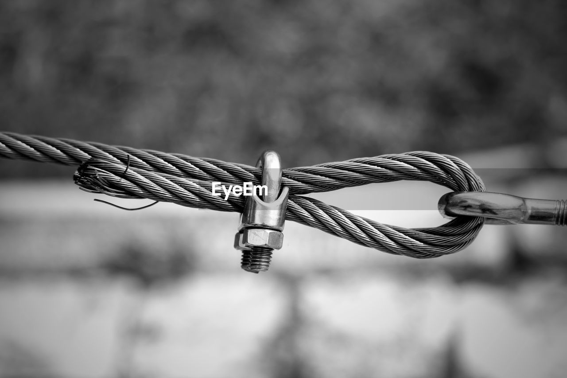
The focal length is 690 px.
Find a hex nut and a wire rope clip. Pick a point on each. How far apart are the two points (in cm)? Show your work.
Hex nut: pixel (258, 238), depth ~ 14.6 cm
Wire rope clip: pixel (263, 216), depth ~ 14.5 cm
Gap in the image plane ~ 0.5 cm
Depth gap = 14.6 - 14.5 = 0.1 cm
Straight-line distance = sqrt(gap in the image plane**2 + depth gap**2) = sqrt(0.5**2 + 0.1**2) = 0.5 cm
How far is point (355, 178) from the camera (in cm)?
15.1
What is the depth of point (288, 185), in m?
0.150
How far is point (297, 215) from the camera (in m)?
0.150
